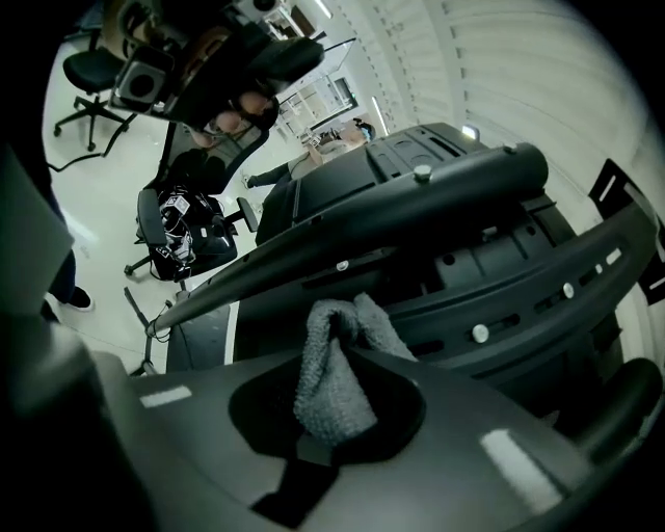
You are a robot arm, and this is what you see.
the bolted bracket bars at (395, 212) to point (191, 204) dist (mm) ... 949
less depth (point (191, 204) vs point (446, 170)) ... point (446, 170)
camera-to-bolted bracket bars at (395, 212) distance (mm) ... 109
